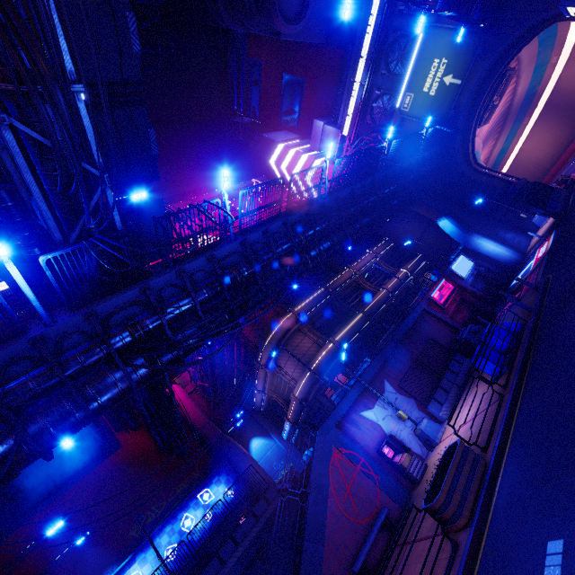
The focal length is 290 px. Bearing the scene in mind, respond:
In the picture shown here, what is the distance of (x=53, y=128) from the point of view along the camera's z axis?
276 inches

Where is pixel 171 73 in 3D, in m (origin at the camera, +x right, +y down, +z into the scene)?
(-23.43, -43.16, 57.91)

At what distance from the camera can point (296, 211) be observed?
16.4 metres

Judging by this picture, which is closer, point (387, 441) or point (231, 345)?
point (387, 441)

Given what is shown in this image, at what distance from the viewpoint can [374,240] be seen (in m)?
40.0

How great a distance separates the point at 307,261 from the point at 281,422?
76.1 feet

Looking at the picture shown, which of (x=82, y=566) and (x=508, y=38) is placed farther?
(x=508, y=38)

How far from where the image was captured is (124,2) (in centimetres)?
1144

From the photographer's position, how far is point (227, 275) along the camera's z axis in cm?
1343

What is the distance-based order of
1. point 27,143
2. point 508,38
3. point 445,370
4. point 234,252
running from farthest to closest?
point 508,38, point 445,370, point 234,252, point 27,143

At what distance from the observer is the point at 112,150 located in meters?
6.20

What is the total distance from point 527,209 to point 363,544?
107 feet

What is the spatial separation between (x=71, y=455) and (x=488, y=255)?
4068 centimetres

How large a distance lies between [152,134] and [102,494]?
25.9 m

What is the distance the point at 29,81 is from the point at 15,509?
95.5 ft

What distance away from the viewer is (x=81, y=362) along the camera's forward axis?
960 centimetres

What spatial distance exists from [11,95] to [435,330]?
23.5m

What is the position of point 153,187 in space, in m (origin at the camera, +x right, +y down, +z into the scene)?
(-31.65, -23.61, 67.75)

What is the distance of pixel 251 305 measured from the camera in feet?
44.3

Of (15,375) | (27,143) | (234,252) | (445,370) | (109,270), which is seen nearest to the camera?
(27,143)

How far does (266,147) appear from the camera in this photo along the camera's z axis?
155 feet

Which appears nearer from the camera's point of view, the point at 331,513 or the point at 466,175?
the point at 331,513

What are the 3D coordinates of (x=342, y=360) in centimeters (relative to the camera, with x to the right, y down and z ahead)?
(309, 409, 1606)
